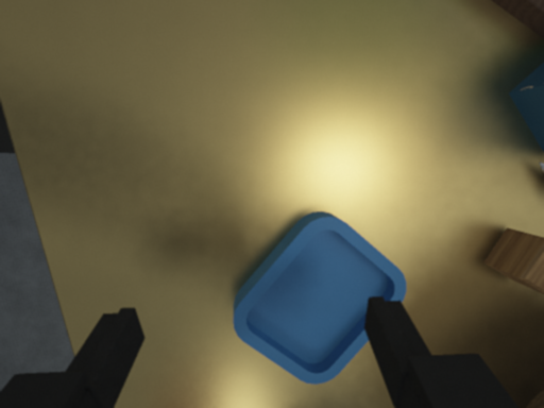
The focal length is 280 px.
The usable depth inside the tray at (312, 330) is 0.3 inches.
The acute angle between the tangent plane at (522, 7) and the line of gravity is 0 deg.
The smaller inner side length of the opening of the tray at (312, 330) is 2.5 inches.
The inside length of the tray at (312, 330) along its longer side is 2.9 inches.
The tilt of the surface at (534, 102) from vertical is 0 deg.
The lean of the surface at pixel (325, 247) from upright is 90 deg.
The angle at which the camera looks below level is 78 deg.
